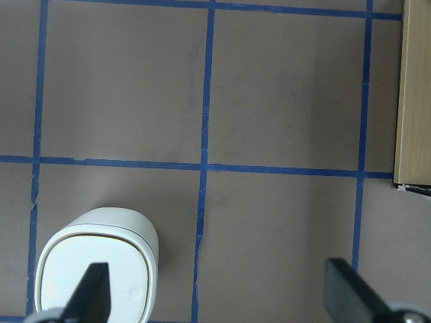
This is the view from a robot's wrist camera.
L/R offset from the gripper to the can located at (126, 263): Left by 8.0cm.
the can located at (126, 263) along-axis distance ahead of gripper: 21.9cm.
